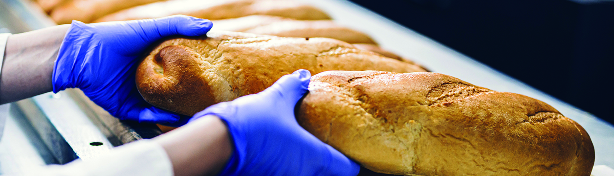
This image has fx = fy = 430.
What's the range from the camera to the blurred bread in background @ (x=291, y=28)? approximately 60.8 cm
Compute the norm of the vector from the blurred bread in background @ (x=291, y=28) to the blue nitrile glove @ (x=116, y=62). approximately 26.8 cm
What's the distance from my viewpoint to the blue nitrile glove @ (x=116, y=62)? approximately 39.8 cm
